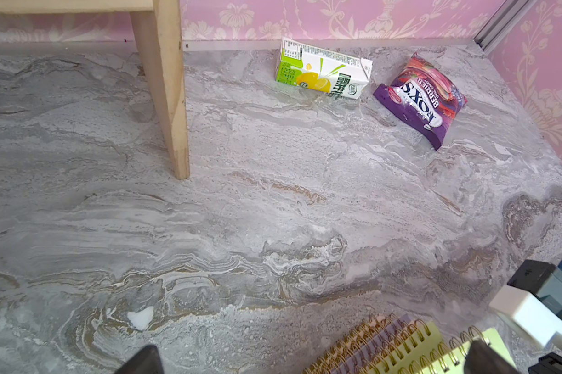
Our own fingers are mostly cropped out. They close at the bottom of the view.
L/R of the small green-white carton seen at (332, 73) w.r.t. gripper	Right.
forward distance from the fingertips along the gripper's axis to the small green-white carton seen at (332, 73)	15.8 in.
